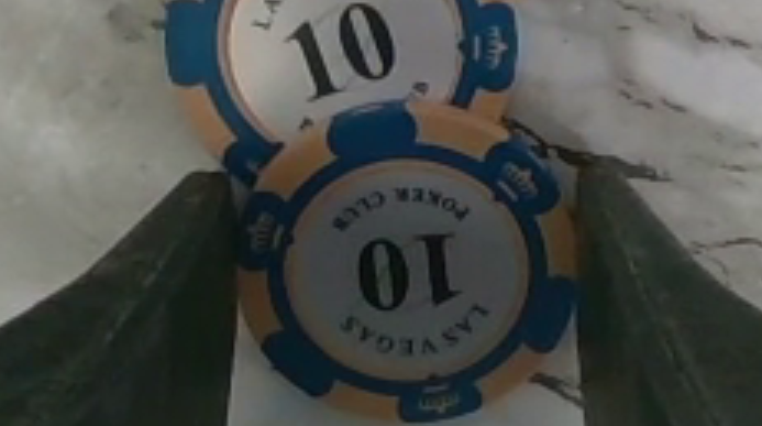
will need to grip the chip at (407, 236), how wide is it
Round it.
For the chip at (407, 236), the width is 3 centimetres.

Checking: how far is the chip at (407, 236) from my camera right now? Round it.
The depth of the chip at (407, 236) is 15 centimetres.

